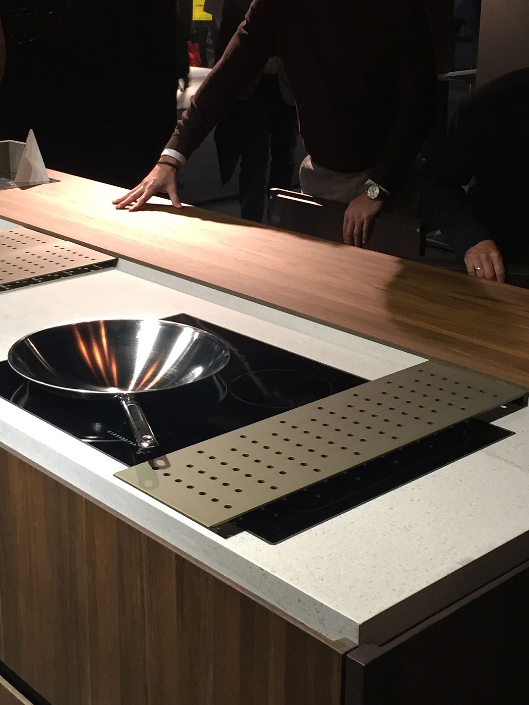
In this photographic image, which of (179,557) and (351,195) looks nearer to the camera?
(179,557)

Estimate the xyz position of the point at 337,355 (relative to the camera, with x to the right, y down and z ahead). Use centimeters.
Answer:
(11, 0, 169)

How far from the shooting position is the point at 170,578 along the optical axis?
3.92 feet

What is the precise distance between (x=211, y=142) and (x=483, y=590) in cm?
527

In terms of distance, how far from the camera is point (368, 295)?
76.4 inches

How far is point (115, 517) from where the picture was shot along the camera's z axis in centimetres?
125

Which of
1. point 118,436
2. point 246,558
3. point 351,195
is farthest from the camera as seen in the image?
point 351,195

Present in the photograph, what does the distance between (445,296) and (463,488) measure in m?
0.76

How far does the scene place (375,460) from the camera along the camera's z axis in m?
1.31

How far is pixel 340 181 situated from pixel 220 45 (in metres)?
1.80

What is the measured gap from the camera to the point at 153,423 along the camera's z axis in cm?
143

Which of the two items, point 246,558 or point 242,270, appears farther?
point 242,270

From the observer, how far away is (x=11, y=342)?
1720 mm

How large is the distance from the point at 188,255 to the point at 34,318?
0.44 m

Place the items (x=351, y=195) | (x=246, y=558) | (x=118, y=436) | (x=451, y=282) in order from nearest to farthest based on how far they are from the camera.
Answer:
(x=246, y=558) < (x=118, y=436) < (x=451, y=282) < (x=351, y=195)

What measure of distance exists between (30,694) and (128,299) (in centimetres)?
69

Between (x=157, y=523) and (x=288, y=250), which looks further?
(x=288, y=250)

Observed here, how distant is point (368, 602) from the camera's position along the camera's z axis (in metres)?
1.03

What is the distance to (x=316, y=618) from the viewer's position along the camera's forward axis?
3.41ft

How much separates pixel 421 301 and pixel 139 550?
867 mm

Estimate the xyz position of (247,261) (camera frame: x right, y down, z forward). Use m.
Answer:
(-0.03, -0.18, 2.13)

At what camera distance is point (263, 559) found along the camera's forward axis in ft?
3.62

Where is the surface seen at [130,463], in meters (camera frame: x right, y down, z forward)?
(-0.16, 0.13, 1.31)
